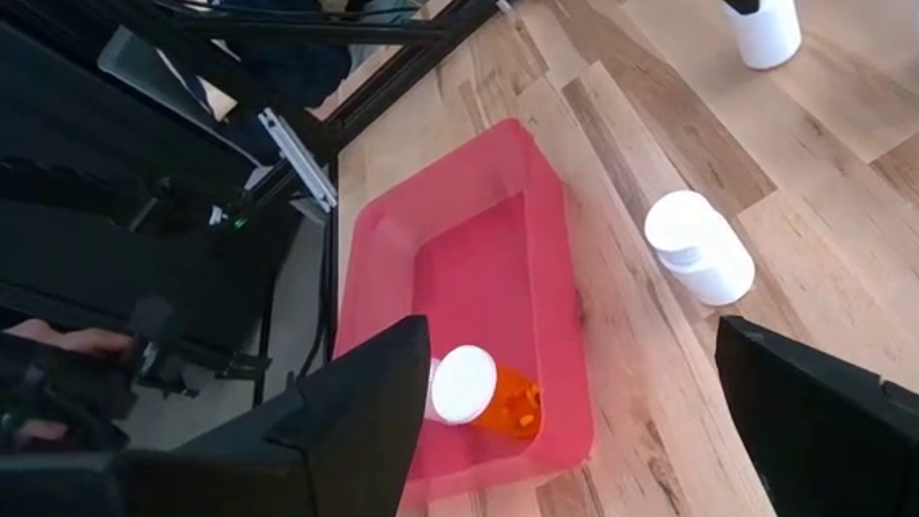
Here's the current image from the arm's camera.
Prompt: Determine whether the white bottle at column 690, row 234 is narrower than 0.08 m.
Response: yep

